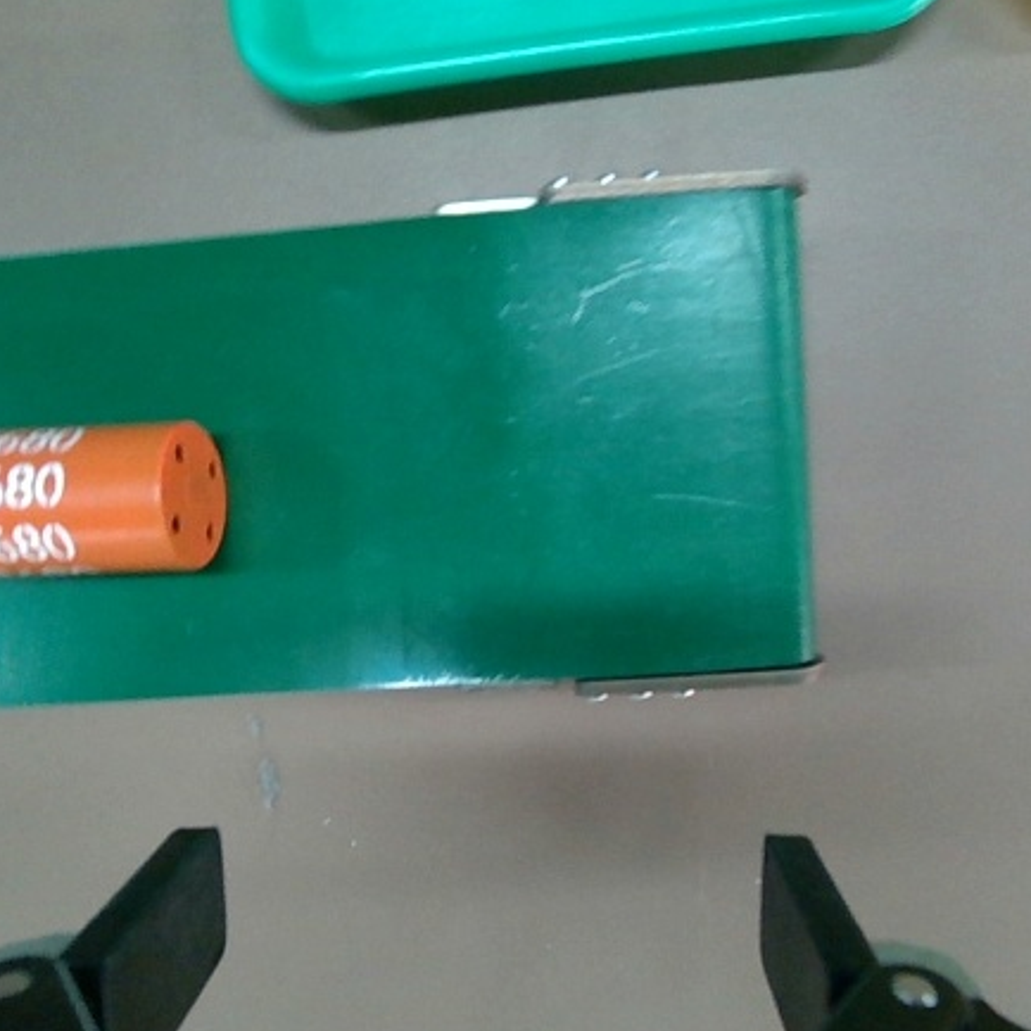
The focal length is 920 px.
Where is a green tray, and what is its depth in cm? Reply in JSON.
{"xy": [511, 435], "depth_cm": 29.0}
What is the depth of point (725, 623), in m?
0.295
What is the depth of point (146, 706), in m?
0.382
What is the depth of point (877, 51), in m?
0.336
